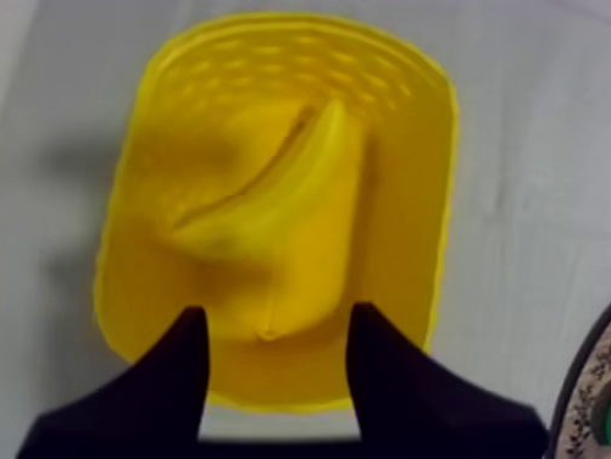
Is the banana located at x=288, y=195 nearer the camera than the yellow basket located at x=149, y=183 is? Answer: no
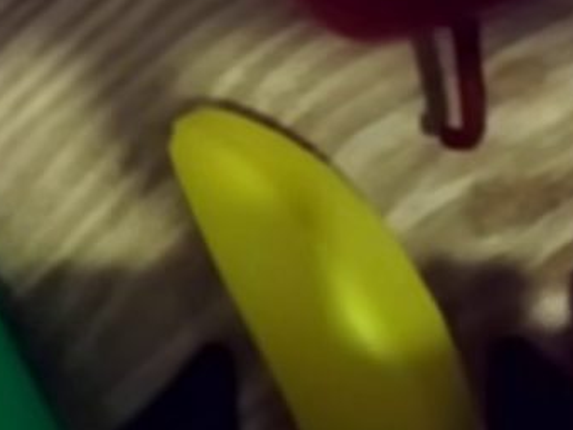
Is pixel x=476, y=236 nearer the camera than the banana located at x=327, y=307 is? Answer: no
